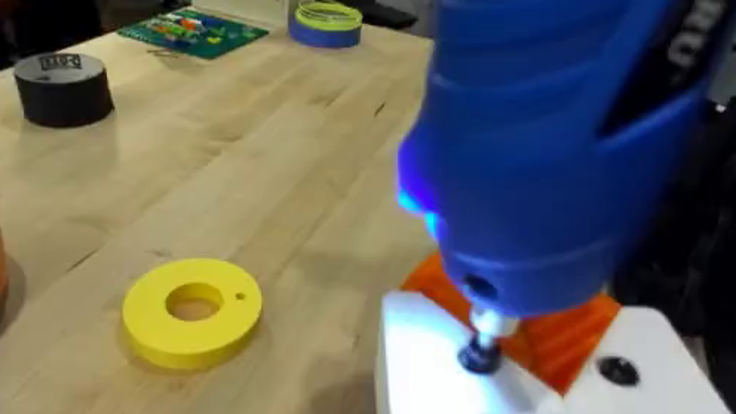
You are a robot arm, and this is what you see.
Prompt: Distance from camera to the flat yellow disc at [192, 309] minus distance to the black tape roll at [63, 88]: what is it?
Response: -16.6 cm

